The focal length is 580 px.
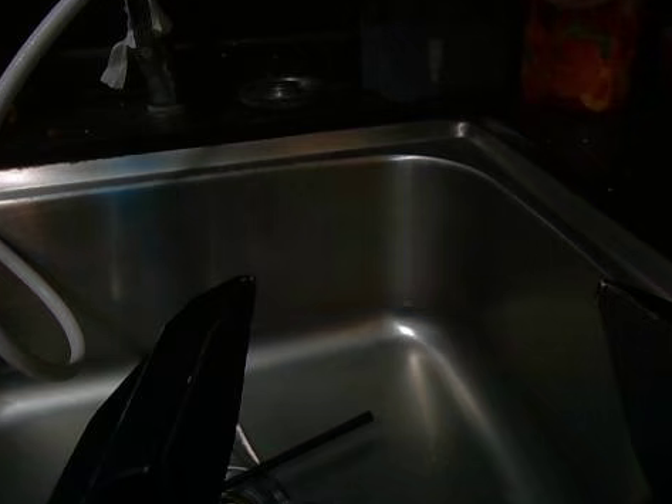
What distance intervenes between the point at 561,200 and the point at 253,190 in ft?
0.775

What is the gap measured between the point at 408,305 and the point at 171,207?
0.223 m

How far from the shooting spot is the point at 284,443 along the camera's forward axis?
0.472 m

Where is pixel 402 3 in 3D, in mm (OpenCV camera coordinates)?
(54, -207, 466)

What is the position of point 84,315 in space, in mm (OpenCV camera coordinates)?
(-201, 50, 486)

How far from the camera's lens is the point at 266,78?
532 millimetres

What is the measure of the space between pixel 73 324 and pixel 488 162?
0.331m

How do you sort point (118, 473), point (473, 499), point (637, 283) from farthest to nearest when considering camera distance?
1. point (473, 499)
2. point (637, 283)
3. point (118, 473)

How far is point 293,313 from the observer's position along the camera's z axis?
52.5 cm

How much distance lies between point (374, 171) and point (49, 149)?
9.93 inches

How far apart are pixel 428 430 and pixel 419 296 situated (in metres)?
0.119

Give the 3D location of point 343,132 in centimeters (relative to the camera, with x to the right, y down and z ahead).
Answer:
(0.5, -10.1, 48.7)

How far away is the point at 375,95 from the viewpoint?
0.522 m

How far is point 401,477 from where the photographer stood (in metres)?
0.440

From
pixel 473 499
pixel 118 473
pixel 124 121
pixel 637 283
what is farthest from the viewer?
pixel 124 121

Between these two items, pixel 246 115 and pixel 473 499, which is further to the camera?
pixel 246 115

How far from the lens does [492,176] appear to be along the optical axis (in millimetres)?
436

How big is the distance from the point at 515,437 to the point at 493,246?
0.462 feet

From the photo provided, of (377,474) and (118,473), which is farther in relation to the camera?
(377,474)

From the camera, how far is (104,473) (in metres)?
0.069

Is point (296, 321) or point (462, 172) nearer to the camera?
point (462, 172)

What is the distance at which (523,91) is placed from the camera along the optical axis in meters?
0.482

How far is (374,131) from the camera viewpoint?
0.491 meters
